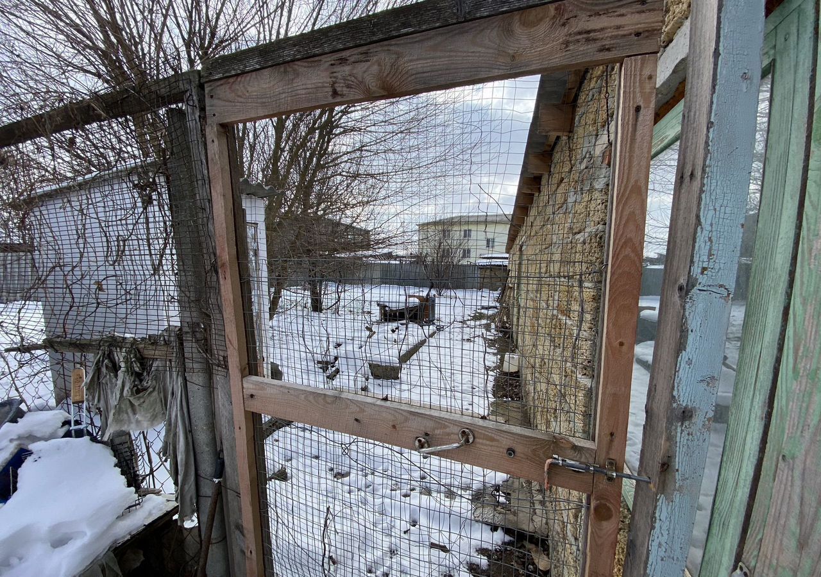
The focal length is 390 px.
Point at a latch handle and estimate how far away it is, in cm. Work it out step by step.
Position in the image: (428, 449)
Opposite edges: (416, 448), (475, 438)
Apparent size = √((475 − 416)² + (448 − 438)²) = 60 px
Real size ≈ 11.9 cm
Distance from the camera = focal length × real size / apparent size = 390 × 11.9 / 60 = 77.3 cm
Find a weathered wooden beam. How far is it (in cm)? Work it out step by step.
Position in the image: (423, 424)
Opposite edges: (245, 389), (590, 475)
Apparent size = √((590 − 245)² + (475 − 389)²) = 356 px
Real size ≈ 74.3 cm
Distance from the camera = focal length × real size / apparent size = 390 × 74.3 / 356 = 81.4 cm
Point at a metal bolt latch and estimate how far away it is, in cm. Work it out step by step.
Position in the image: (589, 468)
Opposite edges: (544, 465), (648, 477)
Apparent size = √((648 − 544)² + (477 − 465)²) = 105 px
Real size ≈ 18.1 cm
Distance from the camera = focal length × real size / apparent size = 390 × 18.1 / 105 = 67.2 cm
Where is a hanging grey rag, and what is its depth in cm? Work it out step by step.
Position in the image: (147, 407)
Opposite edges: (109, 345), (195, 512)
Apparent size = √((195 − 109)² + (512 − 345)²) = 188 px
Real size ≈ 56.7 cm
Distance from the camera = focal length × real size / apparent size = 390 × 56.7 / 188 = 117.6 cm
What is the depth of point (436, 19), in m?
0.69
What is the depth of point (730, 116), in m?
0.52
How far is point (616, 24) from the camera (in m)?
0.60
